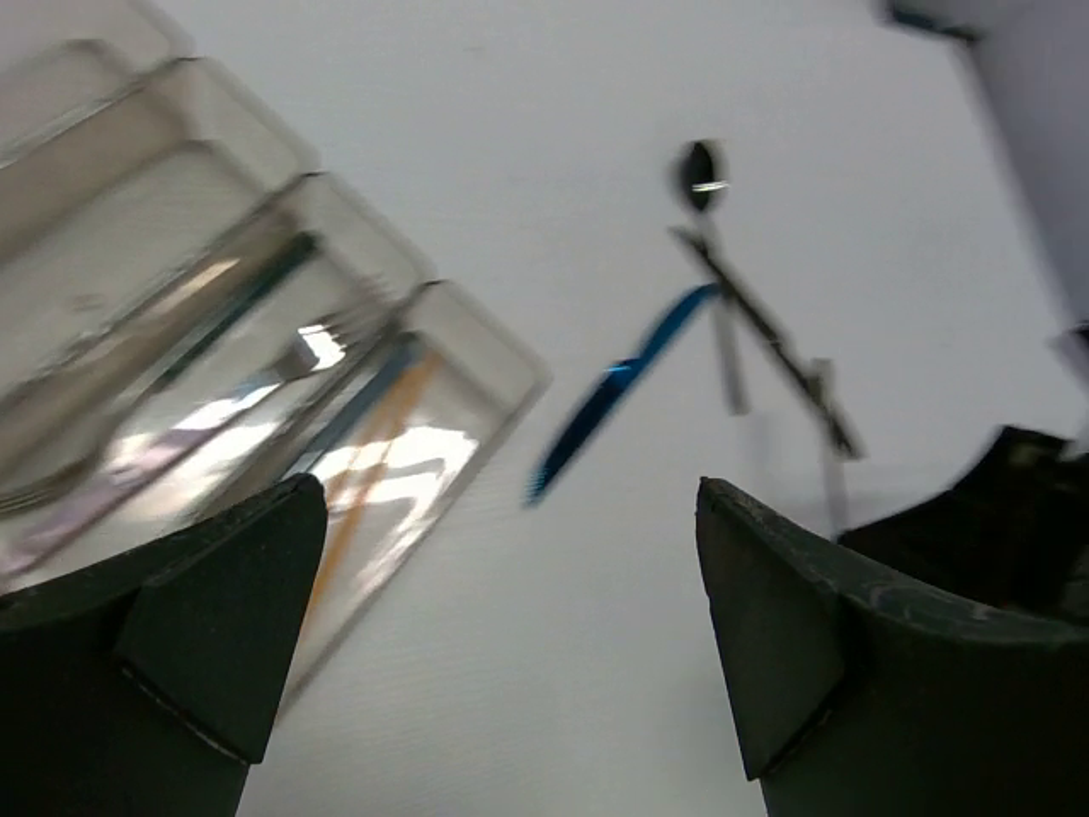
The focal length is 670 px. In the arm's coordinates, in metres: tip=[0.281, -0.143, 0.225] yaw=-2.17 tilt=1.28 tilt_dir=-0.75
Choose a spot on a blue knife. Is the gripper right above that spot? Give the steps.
Blue knife: at (621, 375)
Spot straight below the gripper: (331, 585)
Gap right in the image: about 0.167 m
Gap up in the image: about 0.140 m
Image right, in the arm's axes = (cos(yaw), sin(yaw)) = (cos(-2.17), sin(-2.17)) = (-0.564, -0.826)
Image up, in the arm's axes = (-sin(yaw), cos(yaw)) = (0.826, -0.564)
Move = gap right * image right + gap up * image up = 0.167 * (-0.564, -0.826) + 0.140 * (0.826, -0.564) = (0.021, -0.217) m
Target = tip + move = (0.281, -0.143) + (0.021, -0.217) = (0.302, -0.360) m
Length of the move = sqrt(0.021^2 + (-0.217)^2) = 0.218 m
Lined up (within 0.02 m)? 0.218 >= 0.02, so no
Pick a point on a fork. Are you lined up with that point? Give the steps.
Fork: at (342, 336)
Spot straight below the gripper: (331, 585)
Gap right in the image: about -0.009 m
Gap up in the image: about 0.133 m
Image right, in the arm's axes = (cos(yaw), sin(yaw)) = (cos(-2.17), sin(-2.17)) = (-0.564, -0.826)
Image up, in the arm's axes = (-sin(yaw), cos(yaw)) = (0.826, -0.564)
Move = gap right * image right + gap up * image up = -0.009 * (-0.564, -0.826) + 0.133 * (0.826, -0.564) = (0.115, -0.068) m
Target = tip + move = (0.281, -0.143) + (0.115, -0.068) = (0.396, -0.211) m
Length of the move = sqrt(0.115^2 + (-0.068)^2) = 0.134 m
Lined up (within 0.02 m)? 0.134 >= 0.02, so no
